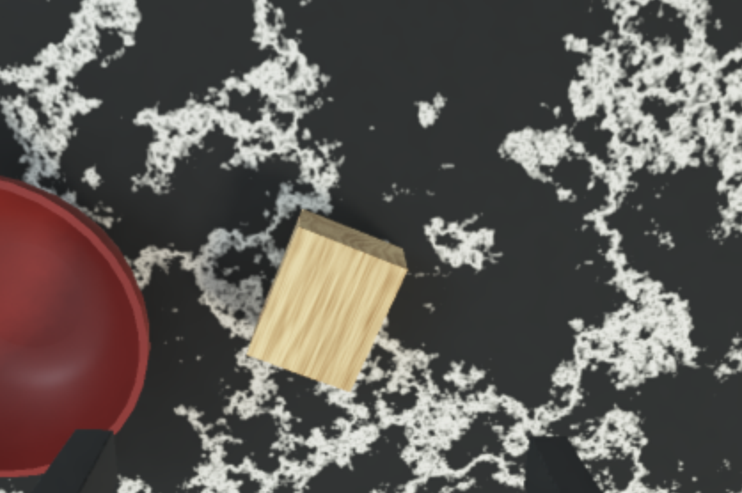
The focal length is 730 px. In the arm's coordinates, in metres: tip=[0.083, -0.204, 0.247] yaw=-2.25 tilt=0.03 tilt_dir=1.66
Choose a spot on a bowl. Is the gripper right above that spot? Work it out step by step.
Bowl: pixel (7, 325)
Spot straight below the gripper: (336, 219)
Offset right in the image ≈ -0.140 m
Offset up in the image ≈ -0.049 m
Image right, in the arm's axes = (cos(yaw), sin(yaw)) = (cos(-2.25), sin(-2.25)) = (-0.628, -0.778)
Image up, in the arm's axes = (-sin(yaw), cos(yaw)) = (0.778, -0.628)
Move = offset right × image right + offset up × image up = -0.140 × (-0.628, -0.778) + (-0.049) × (0.778, -0.628) = (0.050, 0.140) m
New position = tip + move = (0.083, -0.204) + (0.050, 0.140) = (0.133, -0.064) m
Distance to move = √(0.050² + 0.140²) = 0.149 m
Lined up (within 0.02 m)? 0.149 ≥ 0.02, so no
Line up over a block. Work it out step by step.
Block: pixel (327, 302)
Spot straight below the gripper: (336, 219)
Offset right in the image ≈ -0.003 m
Offset up in the image ≈ -0.025 m
Image right, in the arm's axes = (cos(yaw), sin(yaw)) = (cos(-2.25), sin(-2.25)) = (-0.628, -0.778)
Image up, in the arm's axes = (-sin(yaw), cos(yaw)) = (0.778, -0.628)
Move = offset right × image right + offset up × image up = -0.003 × (-0.628, -0.778) + (-0.025) × (0.778, -0.628) = (-0.018, 0.018) m
New position = tip + move = (0.083, -0.204) + (-0.018, 0.018) = (0.065, -0.186) m
Distance to move = √((-0.018)² + 0.018²) = 0.025 m
Lined up before moving (within 0.02 m)? 0.025 ≥ 0.02, so no
